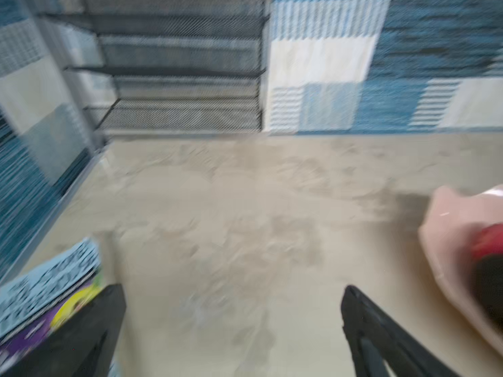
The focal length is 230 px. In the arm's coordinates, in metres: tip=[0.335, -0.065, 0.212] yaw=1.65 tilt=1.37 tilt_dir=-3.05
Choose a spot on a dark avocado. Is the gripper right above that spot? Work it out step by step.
Dark avocado: at (499, 282)
Spot straight below the gripper: below the image
Gap right in the image ≈ 0.270 m
Gap up in the image ≈ 0.070 m
Image right, in the arm's axes = (cos(yaw), sin(yaw)) = (cos(1.65), sin(1.65)) = (-0.079, 0.997)
Image up, in the arm's axes = (-sin(yaw), cos(yaw)) = (-0.997, -0.079)
Move = gap right * image right + gap up * image up = 0.270 * (-0.079, 0.997) + 0.070 * (-0.997, -0.079) = (-0.091, 0.264) m
Goal = tip + move = (0.335, -0.065) + (-0.091, 0.264) = (0.244, 0.199) m
Length of the move = sqrt((-0.091)^2 + 0.264^2) = 0.279 m
Lined up (within 0.02 m)? 0.279 >= 0.02, so no
